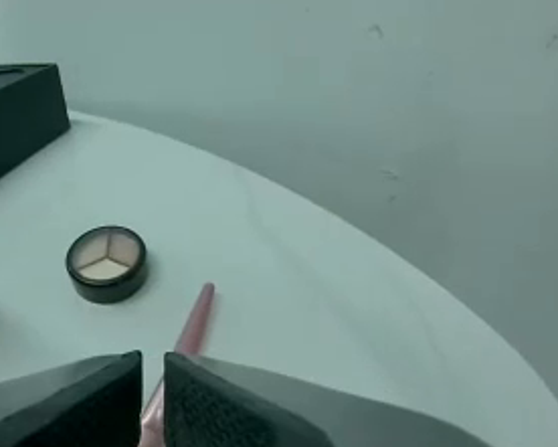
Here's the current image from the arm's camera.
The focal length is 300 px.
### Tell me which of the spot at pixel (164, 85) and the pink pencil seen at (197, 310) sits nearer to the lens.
the pink pencil seen at (197, 310)

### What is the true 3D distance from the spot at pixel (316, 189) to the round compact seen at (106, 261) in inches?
9.9 inches

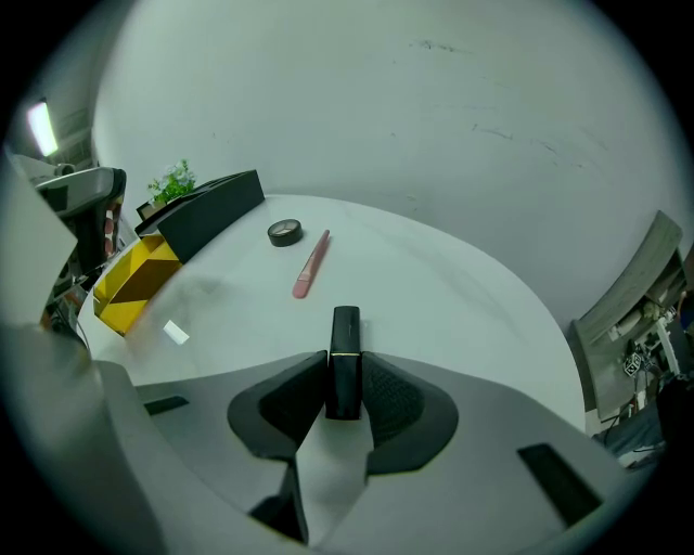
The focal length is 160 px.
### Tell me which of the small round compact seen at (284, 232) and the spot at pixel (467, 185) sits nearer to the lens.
the small round compact seen at (284, 232)

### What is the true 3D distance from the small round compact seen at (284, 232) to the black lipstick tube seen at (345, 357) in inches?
7.0 inches

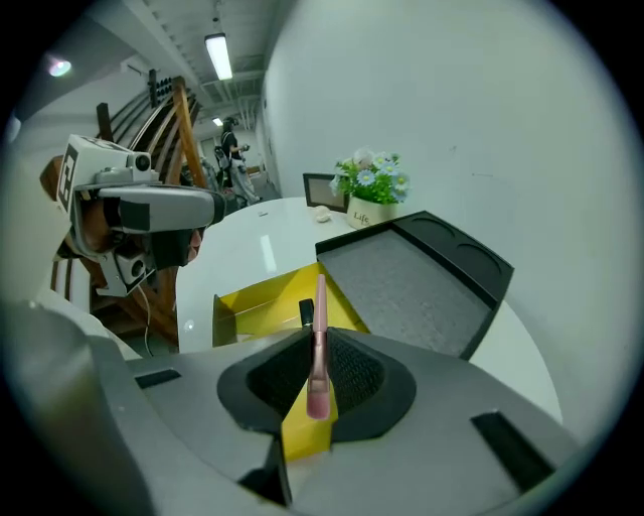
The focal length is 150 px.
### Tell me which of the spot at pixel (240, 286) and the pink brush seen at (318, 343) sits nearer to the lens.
the pink brush seen at (318, 343)

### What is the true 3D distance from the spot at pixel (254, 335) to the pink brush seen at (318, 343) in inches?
5.0 inches

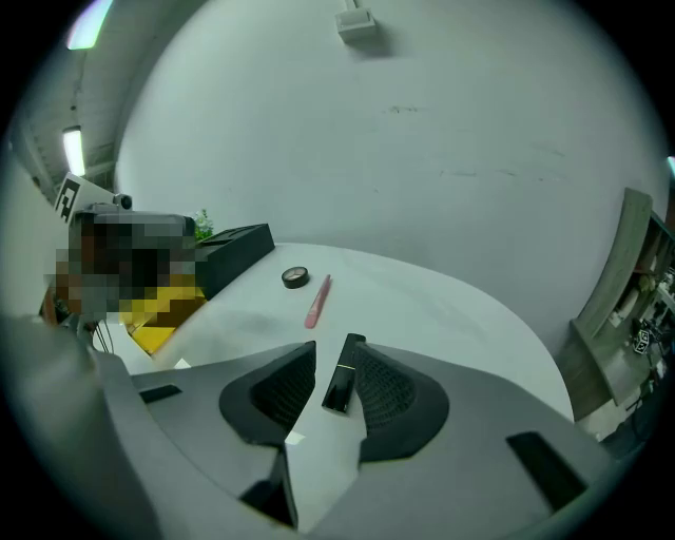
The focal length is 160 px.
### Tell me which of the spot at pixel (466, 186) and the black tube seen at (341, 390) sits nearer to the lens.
the black tube seen at (341, 390)

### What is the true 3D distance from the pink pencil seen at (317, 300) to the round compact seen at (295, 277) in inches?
2.6 inches

